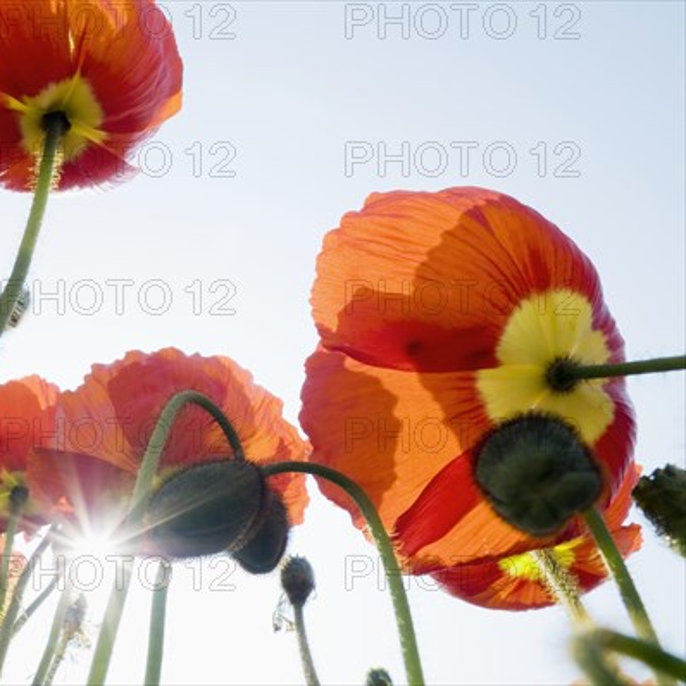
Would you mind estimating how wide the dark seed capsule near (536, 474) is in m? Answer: 0.020
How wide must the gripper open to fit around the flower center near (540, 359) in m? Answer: 0.029
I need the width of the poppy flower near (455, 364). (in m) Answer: 0.081
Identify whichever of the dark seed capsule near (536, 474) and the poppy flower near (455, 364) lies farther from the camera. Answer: poppy flower
